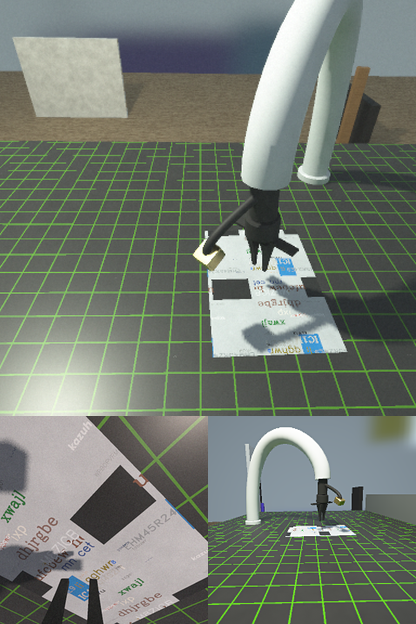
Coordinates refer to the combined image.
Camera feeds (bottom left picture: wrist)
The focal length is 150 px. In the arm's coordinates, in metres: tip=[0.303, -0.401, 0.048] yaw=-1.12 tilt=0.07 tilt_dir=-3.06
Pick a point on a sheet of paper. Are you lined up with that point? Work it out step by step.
Sheet of paper: pixel (71, 519)
Spot straight below the gripper: (84, 543)
Gap right in the image: about -0.012 m
Gap up in the image: about 0.032 m
Image right, in the arm's axes = (cos(yaw), sin(yaw)) = (cos(-1.12), sin(-1.12)) = (0.436, -0.900)
Image up, in the arm's axes = (-sin(yaw), cos(yaw)) = (0.900, 0.436)
Move = gap right * image right + gap up * image up = -0.012 * (0.436, -0.900) + 0.032 * (0.900, 0.436) = (0.024, 0.025) m
New position = tip + move = (0.303, -0.401) + (0.024, 0.025) = (0.327, -0.376) m
Distance to move = sqrt(0.024^2 + 0.025^2) = 0.035 m
Lined up (within 0.02 m)? 0.035 >= 0.02, so no
